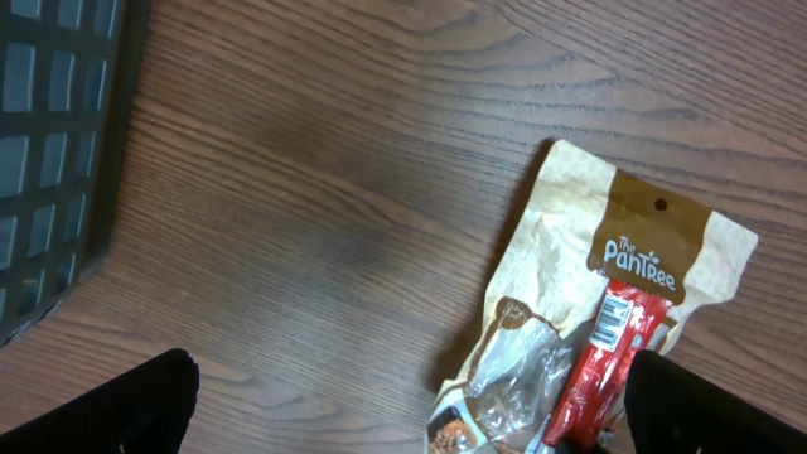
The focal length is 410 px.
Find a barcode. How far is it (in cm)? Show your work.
Location: (614, 313)
Opposite edges: (602, 347), (620, 298)
Apparent size = sqrt((620 - 602)^2 + (347 - 298)^2) = 52 px
Physical size ≈ 3.4 cm
Distance from the camera = focal length * physical size / apparent size = 410 * 3.4 / 52 = 26.8 cm
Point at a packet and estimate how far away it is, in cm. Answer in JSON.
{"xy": [612, 235], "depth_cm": 24.8}
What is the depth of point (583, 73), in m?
0.24
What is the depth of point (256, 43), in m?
0.24
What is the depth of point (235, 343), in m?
0.29
